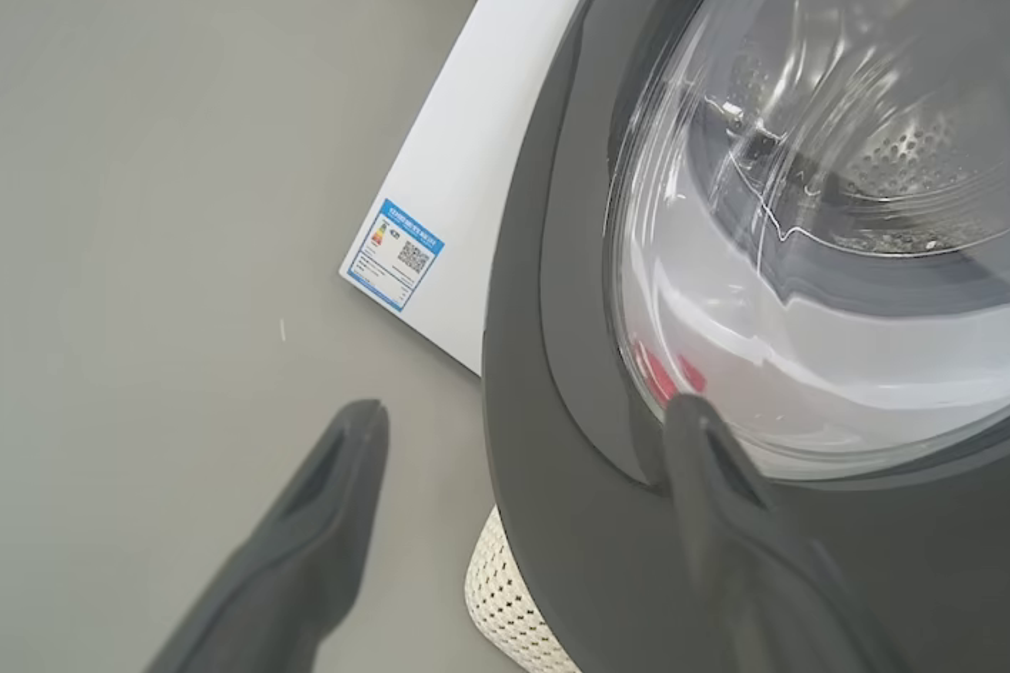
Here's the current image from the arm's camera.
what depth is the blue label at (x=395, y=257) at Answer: 70.4 centimeters
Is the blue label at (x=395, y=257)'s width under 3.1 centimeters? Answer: no
